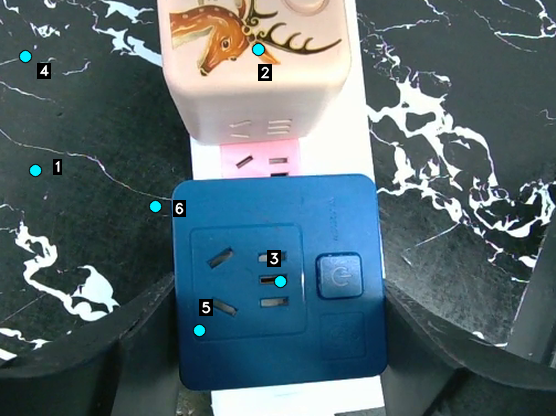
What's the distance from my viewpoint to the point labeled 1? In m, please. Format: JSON {"estimate_m": 0.205}
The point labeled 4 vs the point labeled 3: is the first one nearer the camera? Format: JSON {"estimate": false}
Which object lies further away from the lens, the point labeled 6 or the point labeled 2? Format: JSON {"estimate": "point labeled 6"}
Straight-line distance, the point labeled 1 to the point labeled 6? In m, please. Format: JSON {"estimate_m": 0.057}
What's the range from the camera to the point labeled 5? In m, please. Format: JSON {"estimate_m": 0.117}
